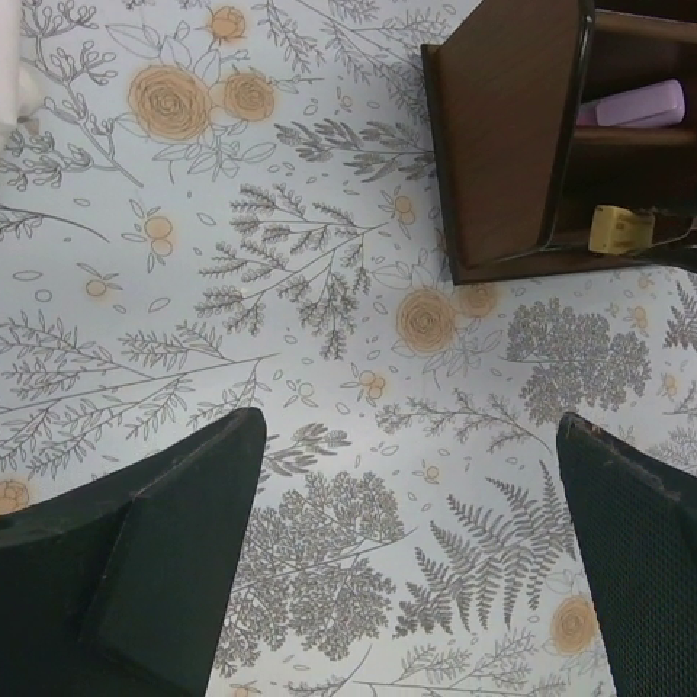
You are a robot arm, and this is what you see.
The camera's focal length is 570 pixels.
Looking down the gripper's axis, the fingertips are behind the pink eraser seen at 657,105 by 21.1 centimetres.
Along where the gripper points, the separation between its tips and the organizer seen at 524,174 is 16.4 centimetres.
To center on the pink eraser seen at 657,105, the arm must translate right.
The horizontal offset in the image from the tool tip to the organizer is 5.6 centimetres right.
